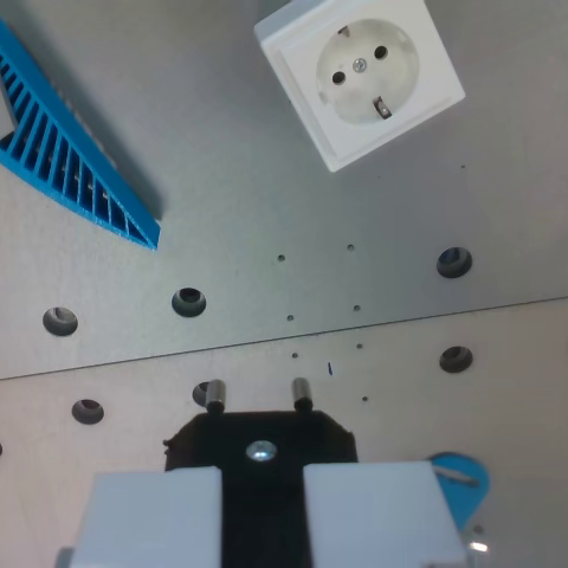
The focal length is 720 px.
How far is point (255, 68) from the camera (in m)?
0.327
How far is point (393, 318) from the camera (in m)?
0.389
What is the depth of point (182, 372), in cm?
40.2
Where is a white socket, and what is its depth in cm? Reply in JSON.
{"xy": [365, 70], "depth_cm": 29.7}
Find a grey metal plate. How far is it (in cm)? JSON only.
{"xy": [173, 83], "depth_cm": 32.9}
